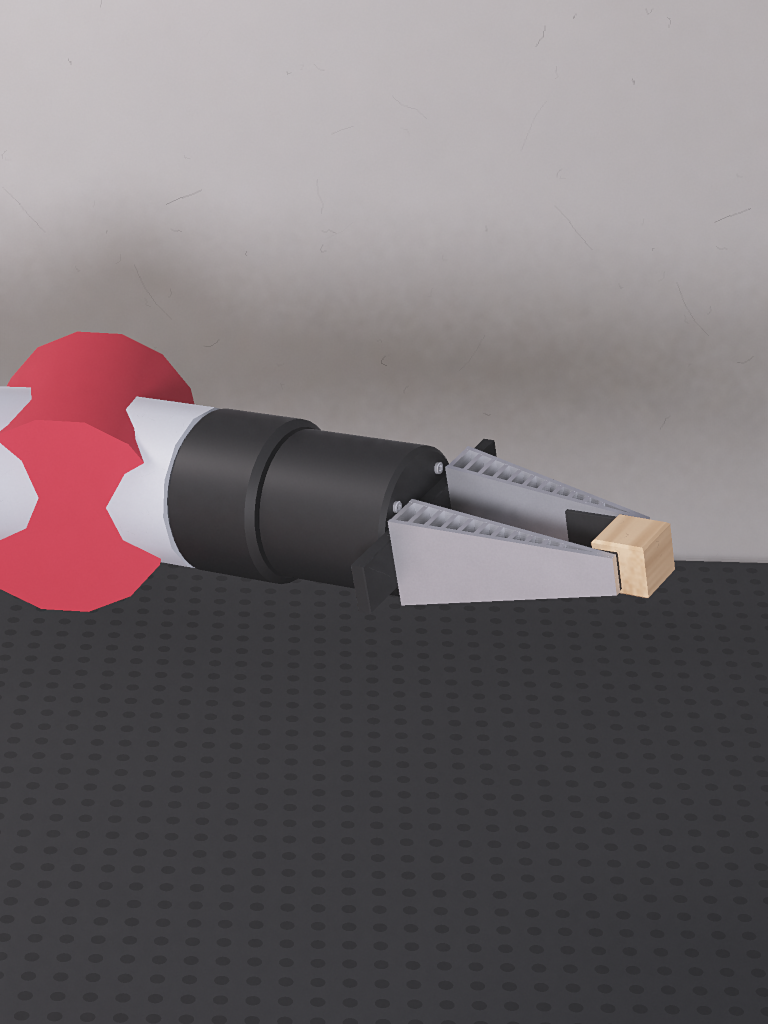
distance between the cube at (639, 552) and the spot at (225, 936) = 36.0 cm
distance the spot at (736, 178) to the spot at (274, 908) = 54.3 cm
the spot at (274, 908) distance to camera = 125.3 cm
